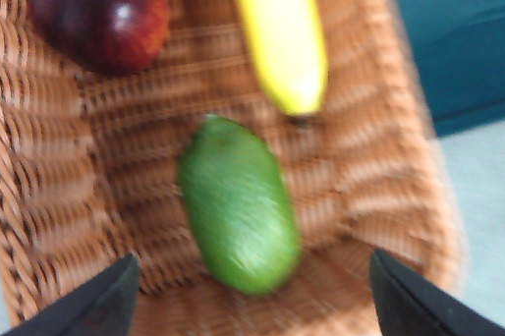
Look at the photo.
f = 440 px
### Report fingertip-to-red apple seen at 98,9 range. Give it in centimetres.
about 14.0 cm

